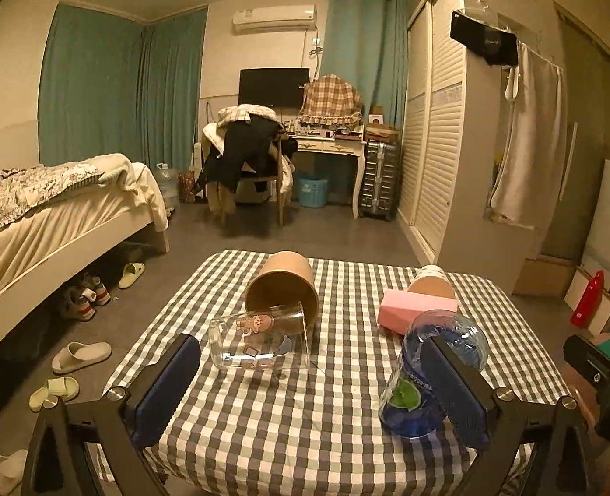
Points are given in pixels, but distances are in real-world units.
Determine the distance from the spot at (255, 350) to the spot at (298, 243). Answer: 162.6 centimetres
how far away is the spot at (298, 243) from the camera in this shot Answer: 185.6 centimetres
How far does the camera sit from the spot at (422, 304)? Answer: 30.0 centimetres
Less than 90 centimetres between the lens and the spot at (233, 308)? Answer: Yes
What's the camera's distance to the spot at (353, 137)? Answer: 216.4 centimetres
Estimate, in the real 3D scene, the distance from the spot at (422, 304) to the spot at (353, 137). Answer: 214.5 centimetres
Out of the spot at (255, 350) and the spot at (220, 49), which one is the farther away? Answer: The spot at (220, 49)
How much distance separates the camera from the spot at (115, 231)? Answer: 109.9 centimetres
